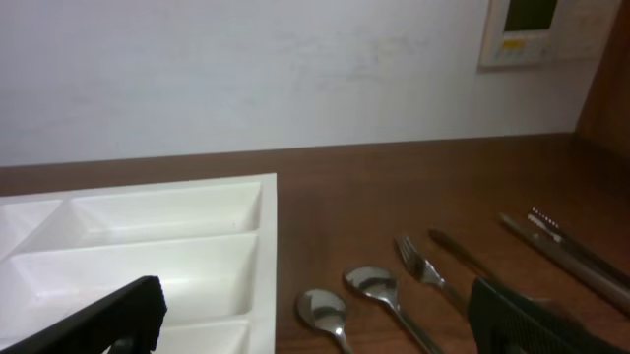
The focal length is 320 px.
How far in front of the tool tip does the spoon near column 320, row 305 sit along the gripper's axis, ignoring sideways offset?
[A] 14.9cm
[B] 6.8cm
A
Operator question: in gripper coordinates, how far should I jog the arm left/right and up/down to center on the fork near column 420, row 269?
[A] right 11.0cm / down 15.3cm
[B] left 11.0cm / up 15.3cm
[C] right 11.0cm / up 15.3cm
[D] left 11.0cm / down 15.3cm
A
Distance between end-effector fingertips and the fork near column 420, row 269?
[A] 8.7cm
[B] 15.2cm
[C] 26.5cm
C
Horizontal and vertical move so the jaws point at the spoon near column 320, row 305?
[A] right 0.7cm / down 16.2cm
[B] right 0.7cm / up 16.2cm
A
